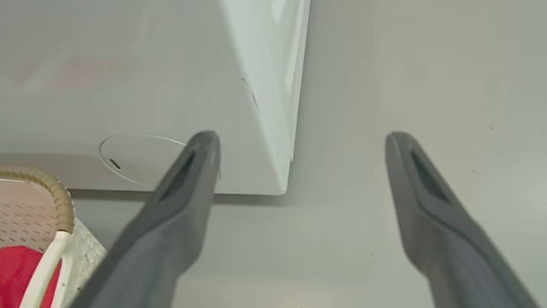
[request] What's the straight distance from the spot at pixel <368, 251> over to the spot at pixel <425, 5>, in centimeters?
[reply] 38.6 centimeters
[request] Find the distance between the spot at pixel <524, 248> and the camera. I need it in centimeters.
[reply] 38.9 centimeters
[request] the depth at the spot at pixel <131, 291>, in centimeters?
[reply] 7.0 centimeters
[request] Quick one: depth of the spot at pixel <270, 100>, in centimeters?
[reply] 34.3 centimeters
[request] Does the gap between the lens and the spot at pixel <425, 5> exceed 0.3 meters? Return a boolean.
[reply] true
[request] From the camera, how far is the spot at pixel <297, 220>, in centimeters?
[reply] 43.8 centimeters
